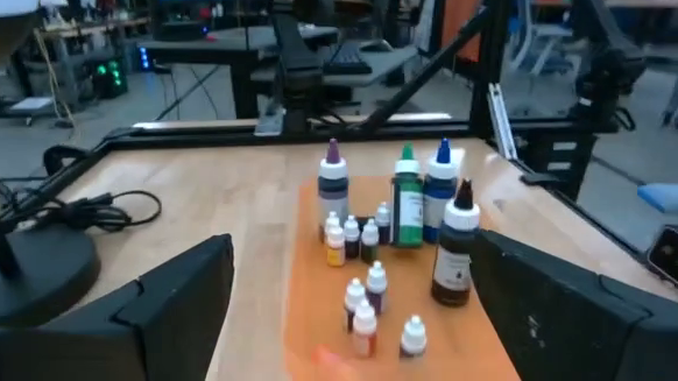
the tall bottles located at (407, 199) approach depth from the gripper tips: 27.0 cm
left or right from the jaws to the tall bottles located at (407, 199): Right
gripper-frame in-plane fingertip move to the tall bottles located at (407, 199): Right: 8.7 cm, down: 10.6 cm
